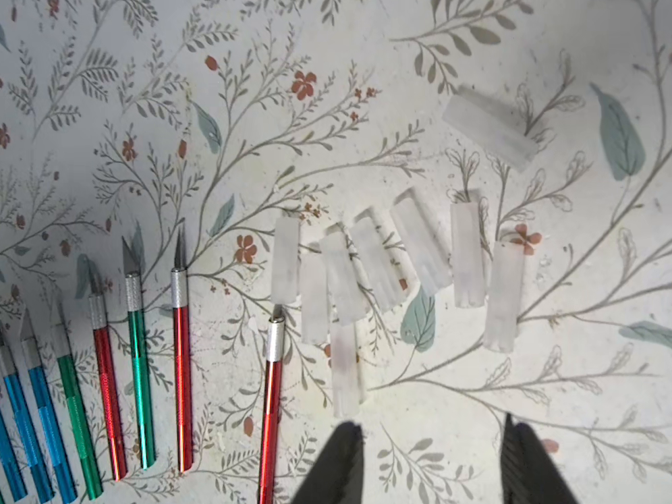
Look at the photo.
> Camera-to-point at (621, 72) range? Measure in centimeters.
14.1 cm
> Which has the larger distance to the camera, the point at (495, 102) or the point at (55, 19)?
the point at (55, 19)
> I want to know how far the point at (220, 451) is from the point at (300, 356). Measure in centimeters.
8.8 cm
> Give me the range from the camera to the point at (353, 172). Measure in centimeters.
21.7 cm
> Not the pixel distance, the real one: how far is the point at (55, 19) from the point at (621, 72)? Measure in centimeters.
35.3 cm
